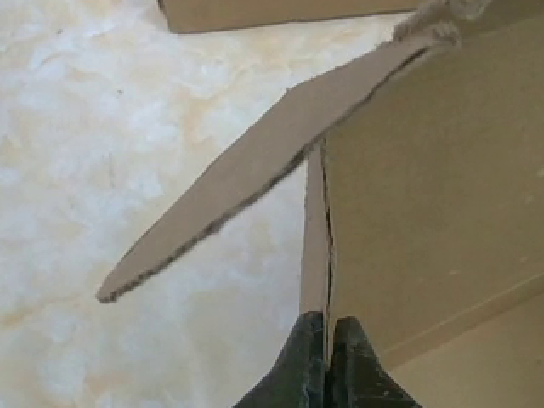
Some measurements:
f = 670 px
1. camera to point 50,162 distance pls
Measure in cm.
40.3 centimetres
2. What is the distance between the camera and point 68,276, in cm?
37.7 centimetres
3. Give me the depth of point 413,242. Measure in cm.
21.8 centimetres
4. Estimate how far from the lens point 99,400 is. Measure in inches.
13.8 inches
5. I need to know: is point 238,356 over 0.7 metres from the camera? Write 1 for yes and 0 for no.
0
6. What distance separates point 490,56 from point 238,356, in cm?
24.8 centimetres
